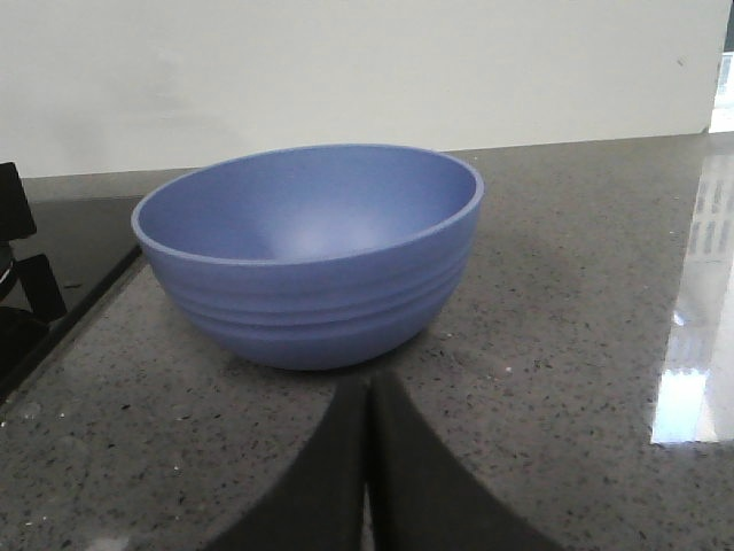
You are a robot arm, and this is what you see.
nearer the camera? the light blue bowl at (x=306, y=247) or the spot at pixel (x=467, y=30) light blue bowl at (x=306, y=247)
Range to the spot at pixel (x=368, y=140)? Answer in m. 0.565
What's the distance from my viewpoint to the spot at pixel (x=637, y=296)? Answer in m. 0.287
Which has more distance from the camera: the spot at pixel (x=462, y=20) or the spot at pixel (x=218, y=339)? spot at pixel (x=462, y=20)
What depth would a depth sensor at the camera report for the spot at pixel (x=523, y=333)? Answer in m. 0.264
